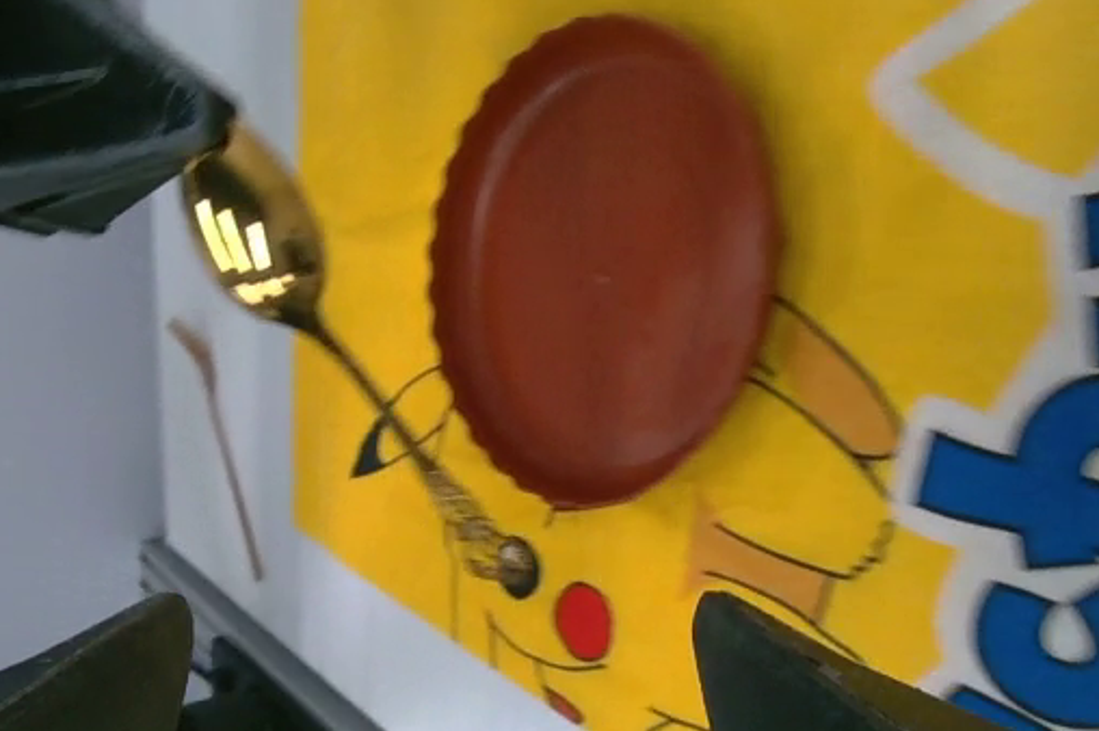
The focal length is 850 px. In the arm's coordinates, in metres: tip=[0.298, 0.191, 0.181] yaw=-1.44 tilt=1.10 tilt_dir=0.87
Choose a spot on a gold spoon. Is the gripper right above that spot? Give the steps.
Gold spoon: pixel (293, 280)
Going straight down, the gripper lands at: (887, 511)
Error right in the picture ≈ -0.092 m
Error up in the picture ≈ 0.062 m
Picture right, in the arm's axes = (cos(yaw), sin(yaw)) = (cos(-1.44), sin(-1.44)) = (0.130, -0.991)
Picture up, in the arm's axes = (-sin(yaw), cos(yaw)) = (0.991, 0.130)
Move = error right * picture right + error up * picture up = -0.092 * (0.130, -0.991) + 0.062 * (0.991, 0.130) = (0.049, 0.099) m
Goal = tip + move = (0.298, 0.191) + (0.049, 0.099) = (0.347, 0.290) m
Distance to move = sqrt(0.049^2 + 0.099^2) = 0.110 m
Lined up (within 0.02 m)? 0.110 >= 0.02, so no
